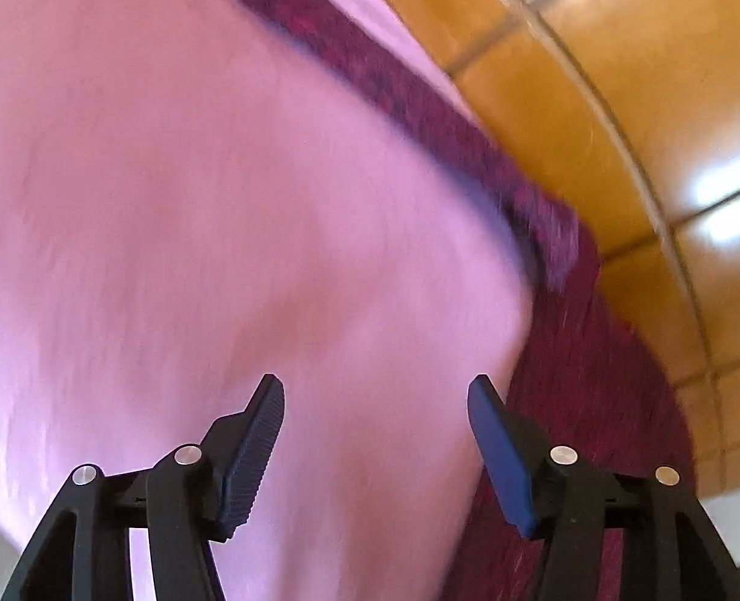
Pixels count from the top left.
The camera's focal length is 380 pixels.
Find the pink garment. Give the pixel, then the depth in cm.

<165, 188>, 13.4 cm

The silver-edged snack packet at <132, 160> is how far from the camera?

No silver-edged snack packet in view, so I can't say.

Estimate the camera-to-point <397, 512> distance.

Around 16.0 cm.

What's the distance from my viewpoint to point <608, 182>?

45.9 cm from the camera.

